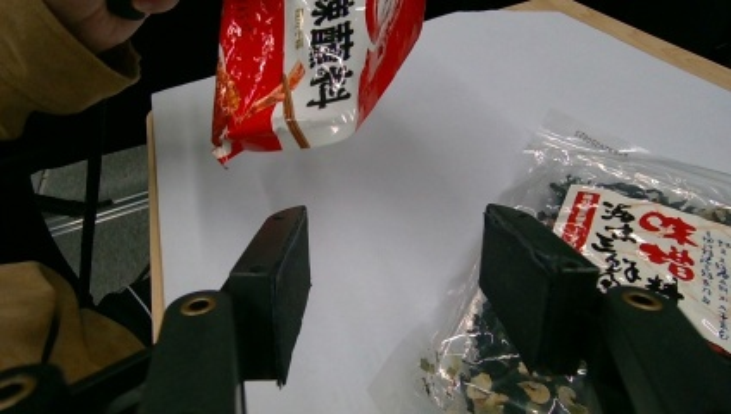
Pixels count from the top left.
Tell me: pixel (637, 54) or pixel (50, 333), which is nearer the camera?
Pixel (50, 333)

Could you estimate how far pixel (278, 342) is from the camera? A rough figure will do.
7 cm

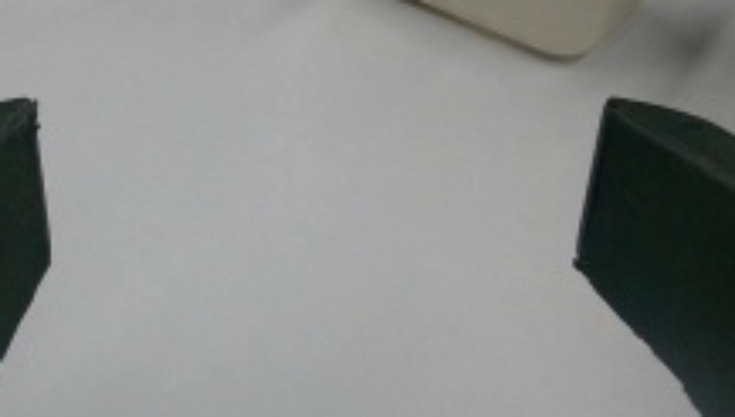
Tell me: pixel (187, 177) or pixel (55, 394), which is nearer the camera?
Pixel (55, 394)

Could you estimate how far pixel (404, 303) is from the camera? A rough figure will do.
29 cm

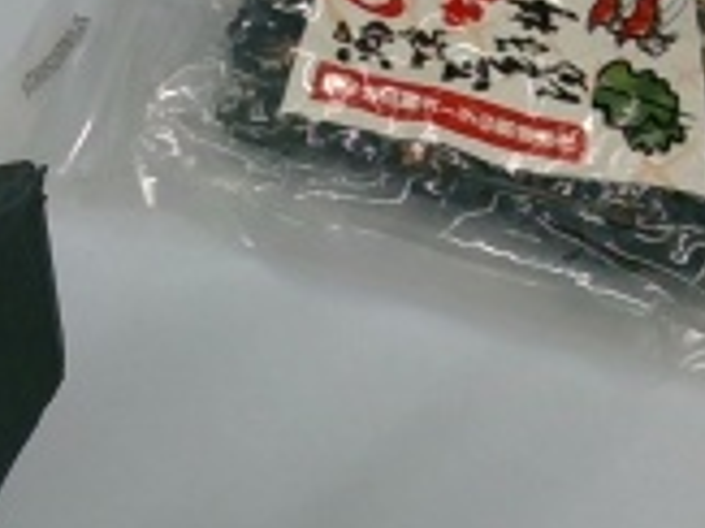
Could you estimate how far pixel (62, 114) is from the camera? A rough figure will do.
26 cm

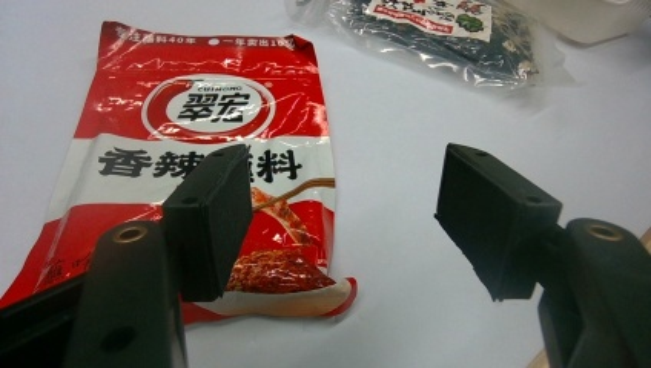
Could you estimate how far pixel (378, 206) is from the camera? A rough figure will do.
20 cm

